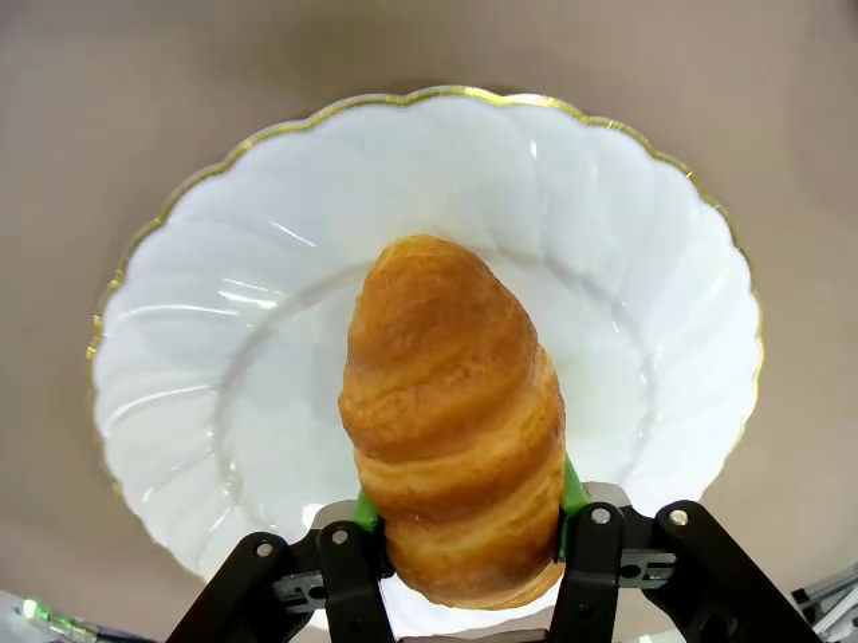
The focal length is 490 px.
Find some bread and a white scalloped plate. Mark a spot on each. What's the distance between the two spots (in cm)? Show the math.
Bread: at (451, 402), depth ~ 9.8 cm
White scalloped plate: at (219, 361), depth ~ 12.2 cm
Offset across the image ~ 6.1 cm
Depth offset = 12.2 - 9.8 = 2.4 cm
Straight-line distance = sqrt(offset across the image**2 + depth offset**2) = sqrt(6.1**2 + 2.4**2) = 6.6 cm
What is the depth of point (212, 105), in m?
0.098
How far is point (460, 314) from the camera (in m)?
0.098
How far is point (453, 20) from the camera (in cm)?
9.5
